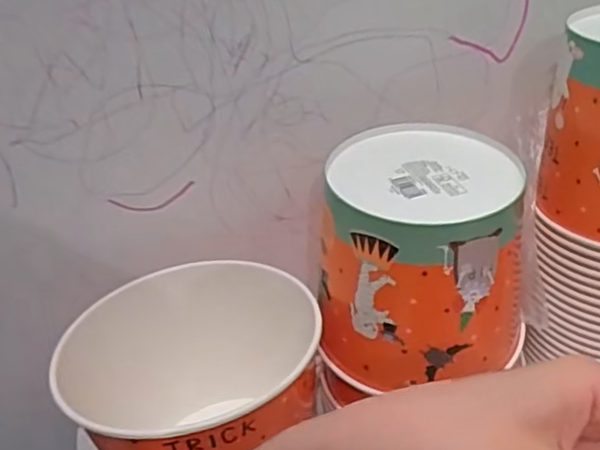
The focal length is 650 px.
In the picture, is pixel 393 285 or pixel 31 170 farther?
pixel 31 170

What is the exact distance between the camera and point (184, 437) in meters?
0.375

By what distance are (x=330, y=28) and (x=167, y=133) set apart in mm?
139

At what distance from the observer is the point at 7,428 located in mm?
558

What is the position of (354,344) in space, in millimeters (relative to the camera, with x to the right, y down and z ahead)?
(39, 82, 440)

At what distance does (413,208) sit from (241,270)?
6.15 inches

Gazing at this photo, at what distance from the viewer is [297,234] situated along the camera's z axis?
1.803 ft

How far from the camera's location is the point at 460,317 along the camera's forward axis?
39.6cm

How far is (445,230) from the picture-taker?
367 millimetres

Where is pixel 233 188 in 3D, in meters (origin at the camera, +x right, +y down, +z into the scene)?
(-0.047, -0.027, 0.523)

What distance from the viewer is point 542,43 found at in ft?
1.660

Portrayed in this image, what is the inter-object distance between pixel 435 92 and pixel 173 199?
21.8 centimetres

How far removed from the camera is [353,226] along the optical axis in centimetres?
39.1

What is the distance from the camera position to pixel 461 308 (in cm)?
39.2

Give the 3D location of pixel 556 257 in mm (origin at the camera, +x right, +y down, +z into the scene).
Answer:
(195, 25, 463)

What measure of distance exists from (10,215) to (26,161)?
0.041m

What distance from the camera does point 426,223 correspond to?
0.368 meters

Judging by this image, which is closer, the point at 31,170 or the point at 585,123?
the point at 585,123

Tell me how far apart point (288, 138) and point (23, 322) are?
243 millimetres

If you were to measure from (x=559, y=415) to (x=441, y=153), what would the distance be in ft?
0.842

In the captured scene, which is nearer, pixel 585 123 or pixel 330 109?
pixel 585 123
